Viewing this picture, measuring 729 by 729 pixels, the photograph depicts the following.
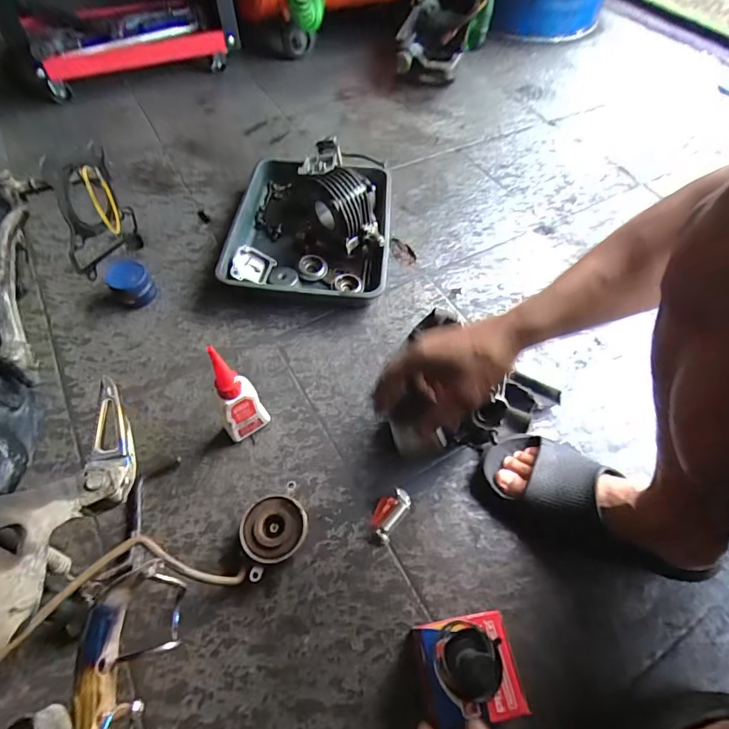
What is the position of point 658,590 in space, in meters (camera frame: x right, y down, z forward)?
(0.346, 0.266, 0.487)

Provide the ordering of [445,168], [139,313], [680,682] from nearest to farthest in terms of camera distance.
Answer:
[680,682], [139,313], [445,168]

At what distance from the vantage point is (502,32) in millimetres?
1128

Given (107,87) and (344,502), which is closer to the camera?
(344,502)

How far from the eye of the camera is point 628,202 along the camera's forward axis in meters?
0.860

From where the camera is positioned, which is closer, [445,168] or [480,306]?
[480,306]

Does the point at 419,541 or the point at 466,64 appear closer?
the point at 419,541

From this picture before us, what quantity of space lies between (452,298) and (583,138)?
1.986 feet

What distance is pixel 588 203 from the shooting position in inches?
33.49

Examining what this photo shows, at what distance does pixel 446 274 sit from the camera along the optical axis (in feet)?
2.429

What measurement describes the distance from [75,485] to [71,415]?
36.5 centimetres

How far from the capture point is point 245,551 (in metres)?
0.464

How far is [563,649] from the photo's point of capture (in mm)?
456

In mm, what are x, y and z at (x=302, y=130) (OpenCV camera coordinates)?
(-149, -565, 997)

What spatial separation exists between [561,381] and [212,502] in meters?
0.521

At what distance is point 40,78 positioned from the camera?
107.3 centimetres

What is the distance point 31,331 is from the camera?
2.163 ft

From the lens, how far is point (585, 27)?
1.179 metres

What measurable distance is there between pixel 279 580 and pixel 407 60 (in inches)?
48.16

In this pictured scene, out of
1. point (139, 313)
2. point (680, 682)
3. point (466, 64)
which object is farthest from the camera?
point (466, 64)

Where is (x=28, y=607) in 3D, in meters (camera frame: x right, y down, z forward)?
(-0.189, 0.137, 0.232)

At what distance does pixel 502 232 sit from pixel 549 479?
490 millimetres

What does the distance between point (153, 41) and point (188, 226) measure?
0.722 m
